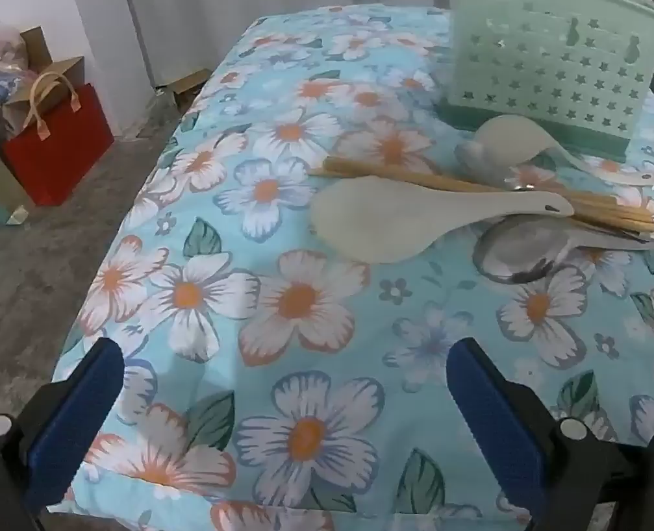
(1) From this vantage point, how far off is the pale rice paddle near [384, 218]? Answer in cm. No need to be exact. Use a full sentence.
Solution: Relative to the camera, the pale rice paddle near [384, 218] sits at a depth of 23 centimeters.
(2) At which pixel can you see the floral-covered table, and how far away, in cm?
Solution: [313, 421], 16 centimeters
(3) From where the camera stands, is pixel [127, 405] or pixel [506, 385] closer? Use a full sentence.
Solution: Between pixel [127, 405] and pixel [506, 385], the lens is nearest to pixel [506, 385].
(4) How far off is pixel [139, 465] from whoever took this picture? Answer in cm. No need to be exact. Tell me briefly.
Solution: The camera's distance to pixel [139, 465] comes out to 14 centimeters.
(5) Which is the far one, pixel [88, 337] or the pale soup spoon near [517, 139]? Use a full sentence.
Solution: Given pixel [88, 337] and the pale soup spoon near [517, 139], the farther one from the lens is the pale soup spoon near [517, 139].
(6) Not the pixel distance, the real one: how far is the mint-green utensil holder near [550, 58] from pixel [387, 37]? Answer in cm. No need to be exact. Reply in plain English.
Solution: Straight-line distance, the mint-green utensil holder near [550, 58] to pixel [387, 37]: 20 centimeters.
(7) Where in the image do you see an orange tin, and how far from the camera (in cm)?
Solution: The camera can't see the orange tin from here.
